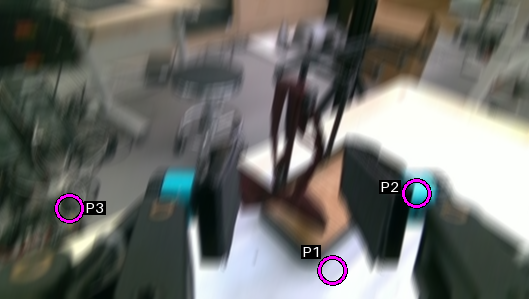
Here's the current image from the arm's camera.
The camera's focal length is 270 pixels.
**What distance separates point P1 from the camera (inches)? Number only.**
11.2

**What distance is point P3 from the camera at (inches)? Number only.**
42.6

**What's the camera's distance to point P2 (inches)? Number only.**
3.0

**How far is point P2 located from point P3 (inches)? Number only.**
52.1

